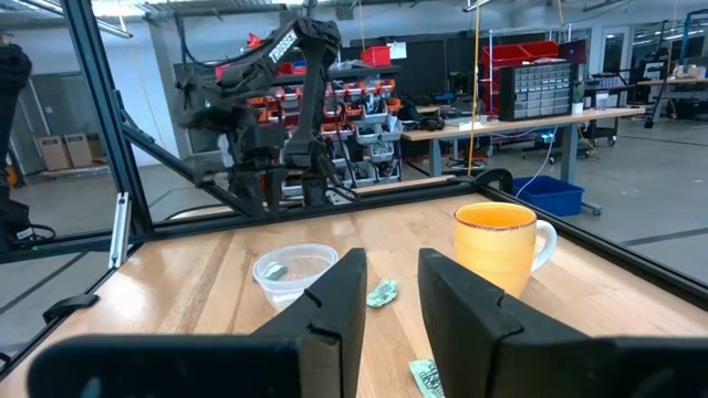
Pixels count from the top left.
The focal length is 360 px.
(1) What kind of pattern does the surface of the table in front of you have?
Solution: It has a wood grain pattern made up of light brown strips.
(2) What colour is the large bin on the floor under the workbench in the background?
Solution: Blue
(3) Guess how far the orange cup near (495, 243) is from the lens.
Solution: 36.8 cm
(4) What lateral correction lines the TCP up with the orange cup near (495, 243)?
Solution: right 13.1 cm
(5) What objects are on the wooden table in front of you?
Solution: There is a mug, a small plastic tub and some crumpled pieces of paper that look like banknotes.
